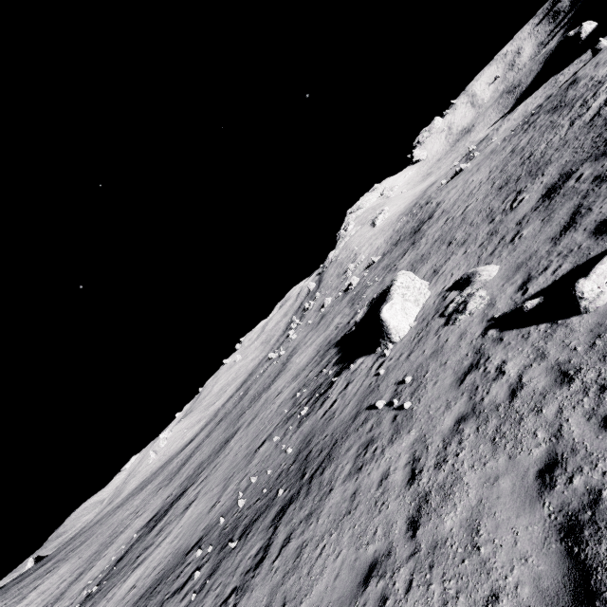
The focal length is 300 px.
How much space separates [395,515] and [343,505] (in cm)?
219

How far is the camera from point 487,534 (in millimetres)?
5207

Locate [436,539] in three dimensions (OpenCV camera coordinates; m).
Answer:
(2.56, 4.53, 5.83)

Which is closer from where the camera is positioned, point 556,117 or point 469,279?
point 469,279

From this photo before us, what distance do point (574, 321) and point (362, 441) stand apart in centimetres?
716

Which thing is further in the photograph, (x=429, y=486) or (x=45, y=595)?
(x=45, y=595)

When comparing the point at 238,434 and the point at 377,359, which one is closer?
the point at 377,359

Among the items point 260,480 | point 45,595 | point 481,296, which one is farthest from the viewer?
point 45,595

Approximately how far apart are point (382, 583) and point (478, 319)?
864 cm

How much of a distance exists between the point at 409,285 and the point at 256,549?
13991 mm

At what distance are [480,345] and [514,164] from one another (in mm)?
25702

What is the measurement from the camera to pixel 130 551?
26.0 meters

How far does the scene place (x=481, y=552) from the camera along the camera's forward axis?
199 inches

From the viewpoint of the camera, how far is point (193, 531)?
1750cm

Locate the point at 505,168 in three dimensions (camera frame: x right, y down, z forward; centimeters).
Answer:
(1922, -1289, 2894)

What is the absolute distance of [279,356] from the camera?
203 ft

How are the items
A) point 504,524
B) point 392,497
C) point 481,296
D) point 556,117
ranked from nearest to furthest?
point 504,524
point 392,497
point 481,296
point 556,117

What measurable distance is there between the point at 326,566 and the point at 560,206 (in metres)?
16.4

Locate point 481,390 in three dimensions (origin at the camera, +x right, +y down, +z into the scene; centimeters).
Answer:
(474, 231, 809)

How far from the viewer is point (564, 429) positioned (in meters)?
5.59

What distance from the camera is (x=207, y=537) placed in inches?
595

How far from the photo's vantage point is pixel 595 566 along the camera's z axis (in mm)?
3898

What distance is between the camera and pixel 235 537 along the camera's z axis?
12.6 metres
